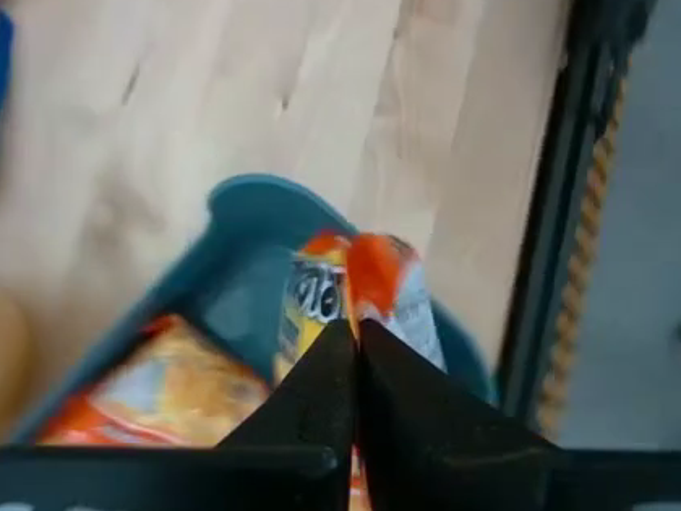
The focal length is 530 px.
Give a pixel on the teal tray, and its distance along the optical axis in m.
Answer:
(261, 227), 0.266 m

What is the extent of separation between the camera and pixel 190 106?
29.1 centimetres

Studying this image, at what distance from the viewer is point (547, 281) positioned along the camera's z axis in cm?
29.6

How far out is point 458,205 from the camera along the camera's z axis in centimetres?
29.9

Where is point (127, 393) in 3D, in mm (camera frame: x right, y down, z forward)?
(-98, 63, 235)

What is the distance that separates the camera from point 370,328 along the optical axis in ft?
0.327

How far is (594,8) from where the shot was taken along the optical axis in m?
0.305

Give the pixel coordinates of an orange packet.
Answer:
(376, 281)

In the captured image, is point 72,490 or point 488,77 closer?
point 72,490

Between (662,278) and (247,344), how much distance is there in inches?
44.19

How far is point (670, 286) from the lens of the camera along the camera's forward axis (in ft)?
3.745

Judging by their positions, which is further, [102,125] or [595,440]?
[595,440]

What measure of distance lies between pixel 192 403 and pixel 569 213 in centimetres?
22.2

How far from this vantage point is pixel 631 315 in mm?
1127

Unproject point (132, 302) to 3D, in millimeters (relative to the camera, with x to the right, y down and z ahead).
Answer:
(-114, 26, 278)

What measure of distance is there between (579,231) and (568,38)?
0.376ft

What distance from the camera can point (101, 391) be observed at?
236mm

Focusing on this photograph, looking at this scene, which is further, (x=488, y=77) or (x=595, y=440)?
(x=595, y=440)

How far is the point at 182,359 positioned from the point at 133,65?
0.171 metres
